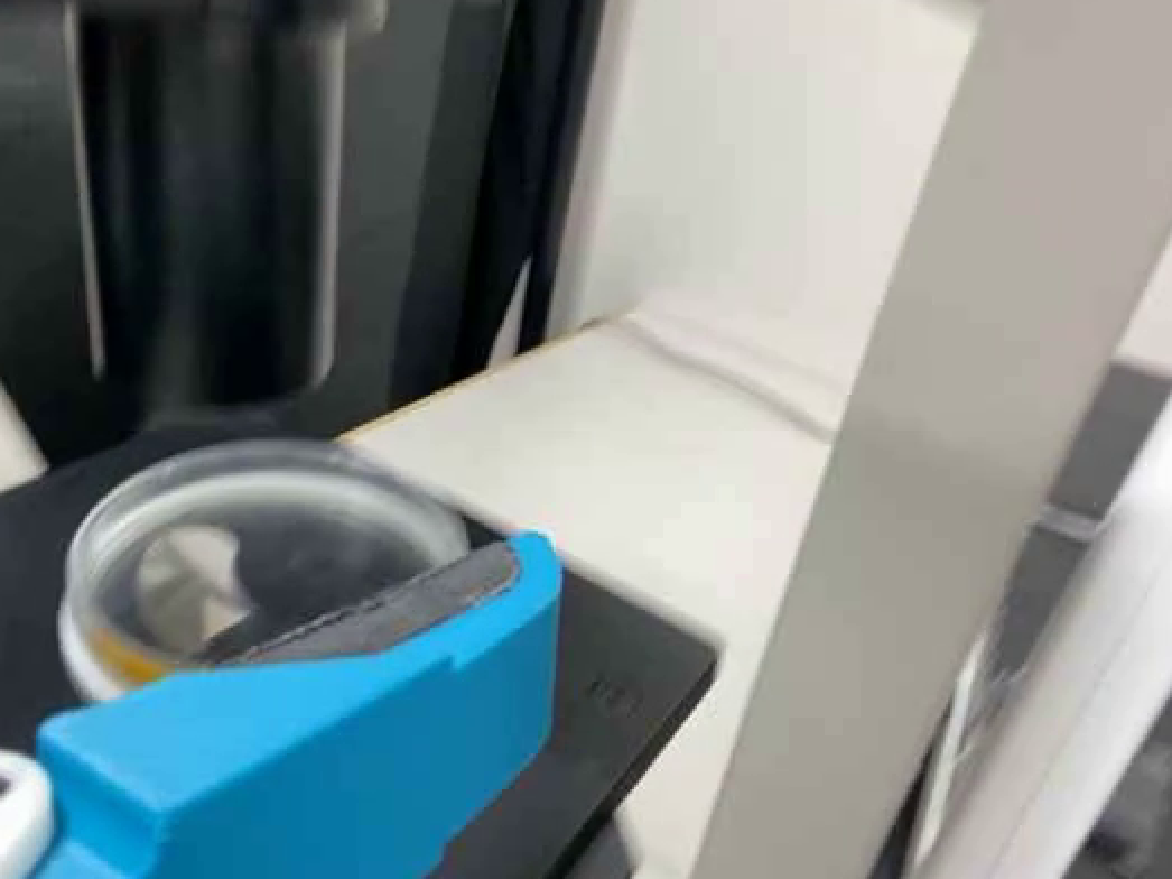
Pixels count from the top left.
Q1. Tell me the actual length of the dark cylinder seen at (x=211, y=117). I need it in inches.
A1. 2.7

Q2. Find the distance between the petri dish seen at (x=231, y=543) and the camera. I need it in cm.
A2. 27.6

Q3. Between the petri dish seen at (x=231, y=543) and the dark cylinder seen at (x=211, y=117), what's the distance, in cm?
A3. 14.3

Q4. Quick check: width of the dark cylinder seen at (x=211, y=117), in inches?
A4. 1.6

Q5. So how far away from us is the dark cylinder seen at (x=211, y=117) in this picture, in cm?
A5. 16.2

